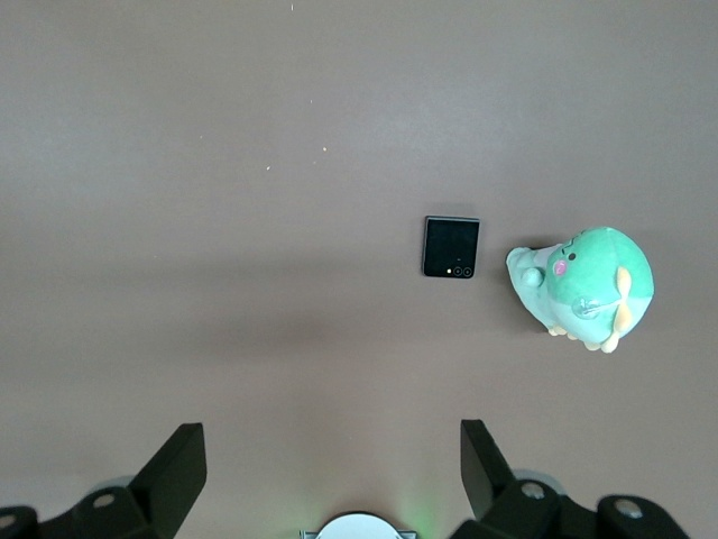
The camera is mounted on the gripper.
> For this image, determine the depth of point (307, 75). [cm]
56.7 centimeters
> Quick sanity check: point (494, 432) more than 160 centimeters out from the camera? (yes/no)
No
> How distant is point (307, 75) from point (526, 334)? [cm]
47.1 centimeters
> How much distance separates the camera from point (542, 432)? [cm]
66.2 centimeters
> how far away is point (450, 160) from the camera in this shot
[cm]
58.4 centimeters
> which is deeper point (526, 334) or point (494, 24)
Point (526, 334)
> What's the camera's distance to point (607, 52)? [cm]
55.0 centimeters
